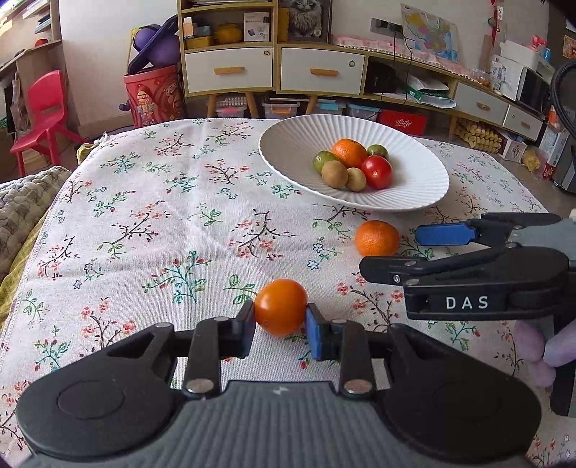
distant one of the point at column 403, row 32, the point at column 109, row 143	the point at column 403, row 32
distant one of the point at column 226, row 428, the point at column 278, row 339	the point at column 278, row 339
distant one of the point at column 274, row 41, the point at column 291, row 105	the point at column 291, row 105
